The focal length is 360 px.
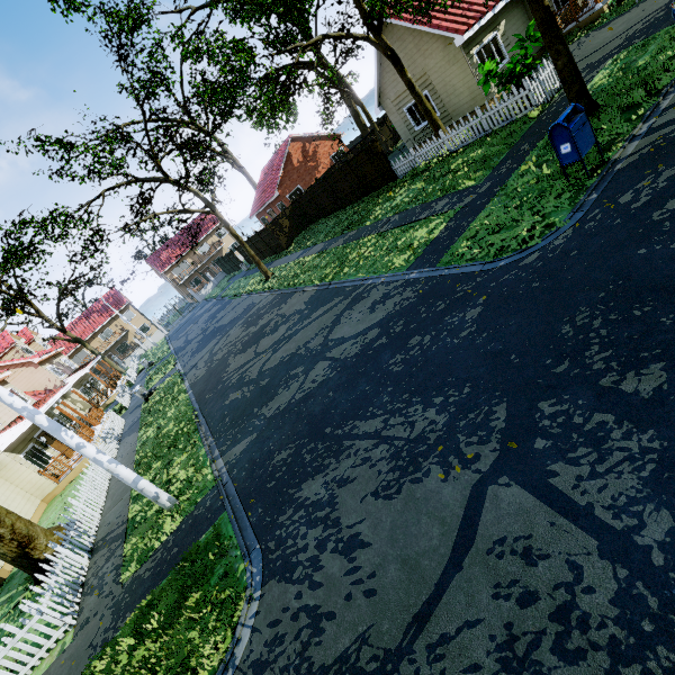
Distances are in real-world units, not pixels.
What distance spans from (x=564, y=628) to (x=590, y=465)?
4.67ft

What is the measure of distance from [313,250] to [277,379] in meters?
12.9

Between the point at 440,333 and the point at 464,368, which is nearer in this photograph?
the point at 464,368

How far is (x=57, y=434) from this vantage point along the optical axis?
7425 millimetres

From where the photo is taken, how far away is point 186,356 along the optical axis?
80.8 ft

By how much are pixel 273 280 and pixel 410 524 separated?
795 inches

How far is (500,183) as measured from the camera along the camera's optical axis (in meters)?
10.1

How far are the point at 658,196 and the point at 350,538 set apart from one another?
22.7 feet

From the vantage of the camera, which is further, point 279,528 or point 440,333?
point 440,333

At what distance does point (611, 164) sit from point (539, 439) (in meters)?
6.43

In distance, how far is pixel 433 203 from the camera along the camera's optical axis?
1269 centimetres

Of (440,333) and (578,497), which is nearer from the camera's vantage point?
(578,497)

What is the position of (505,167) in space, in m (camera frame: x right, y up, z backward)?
(5.04, 5.11, -10.80)

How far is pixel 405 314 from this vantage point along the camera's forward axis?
8242 mm

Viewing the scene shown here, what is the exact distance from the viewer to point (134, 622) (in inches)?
250

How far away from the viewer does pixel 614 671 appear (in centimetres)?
244

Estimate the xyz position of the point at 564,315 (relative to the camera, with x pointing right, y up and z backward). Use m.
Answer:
(3.21, 0.31, -5.09)

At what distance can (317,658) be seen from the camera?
3818 mm

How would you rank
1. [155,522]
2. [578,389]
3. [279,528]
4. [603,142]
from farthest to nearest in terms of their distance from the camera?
[155,522], [603,142], [279,528], [578,389]

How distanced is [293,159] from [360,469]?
3858 centimetres

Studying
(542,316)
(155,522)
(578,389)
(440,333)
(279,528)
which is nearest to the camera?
(578,389)

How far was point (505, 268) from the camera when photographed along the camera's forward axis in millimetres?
6946

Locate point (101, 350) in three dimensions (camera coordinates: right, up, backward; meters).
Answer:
(-36.09, -1.95, -55.27)
